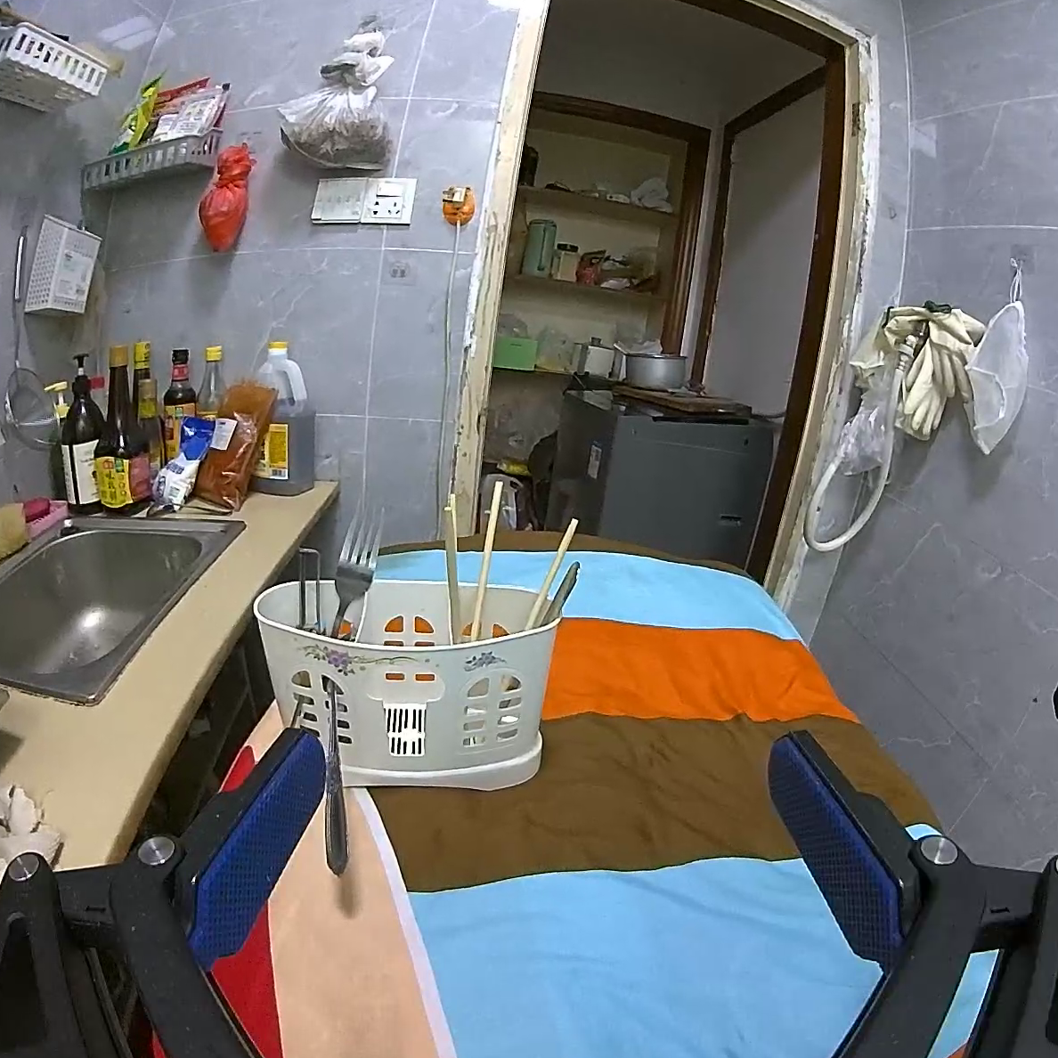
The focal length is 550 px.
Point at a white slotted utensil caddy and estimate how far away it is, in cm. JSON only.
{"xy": [430, 712], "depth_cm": 31.9}
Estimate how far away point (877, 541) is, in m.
1.002
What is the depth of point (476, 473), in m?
0.987
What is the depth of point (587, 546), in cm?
73.6
